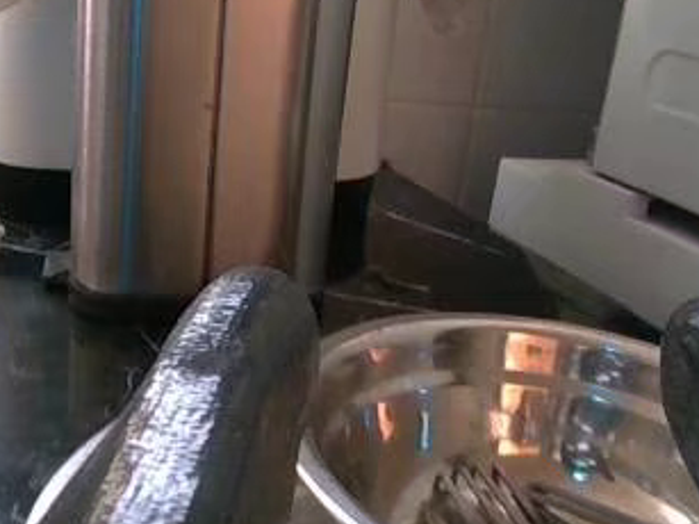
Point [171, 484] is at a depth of 62 mm.
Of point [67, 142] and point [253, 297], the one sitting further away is point [67, 142].
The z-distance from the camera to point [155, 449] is 65 mm.
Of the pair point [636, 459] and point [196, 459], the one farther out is point [636, 459].
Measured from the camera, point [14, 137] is 459 mm away.
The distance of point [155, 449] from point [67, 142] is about 422 mm.
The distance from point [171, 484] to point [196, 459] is 3 mm.
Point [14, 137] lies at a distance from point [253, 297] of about 405 mm.
